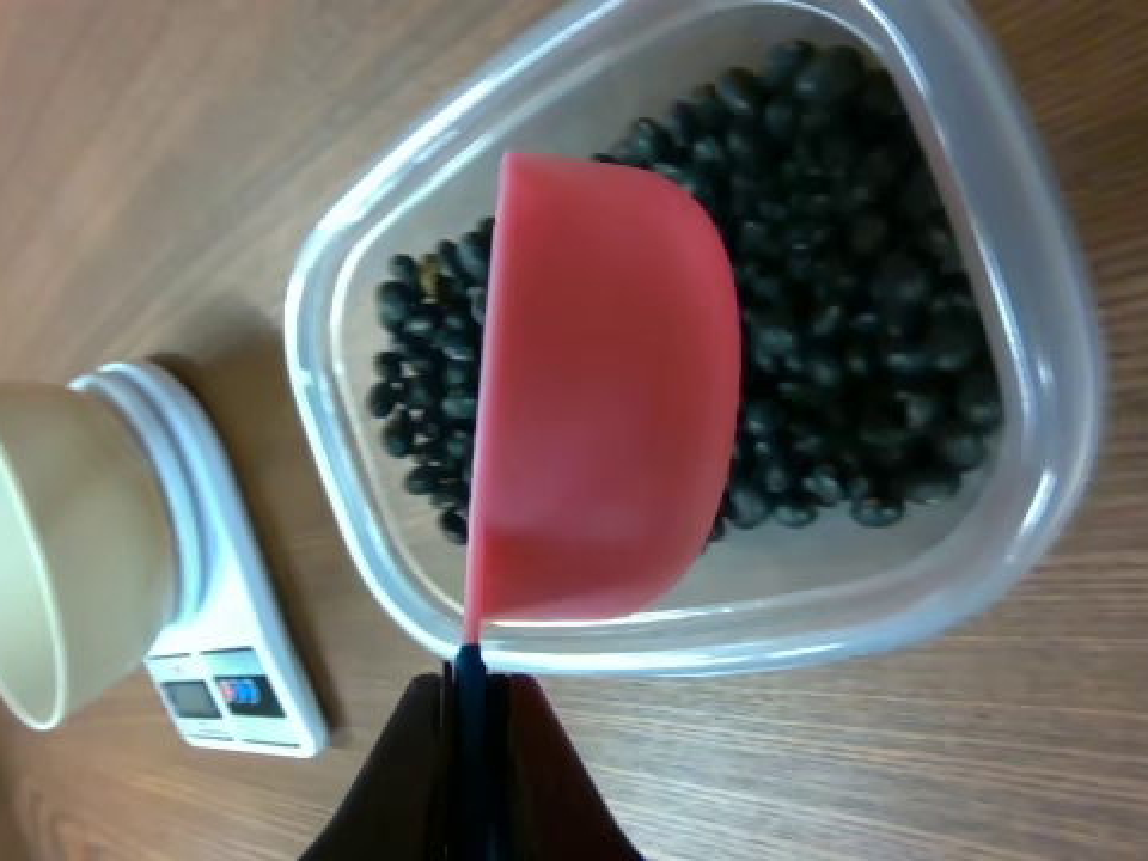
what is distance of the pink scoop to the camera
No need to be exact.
10 centimeters
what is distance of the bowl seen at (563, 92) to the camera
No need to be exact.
15 centimeters
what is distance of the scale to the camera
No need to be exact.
39 centimeters
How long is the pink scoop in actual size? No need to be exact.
6 centimeters
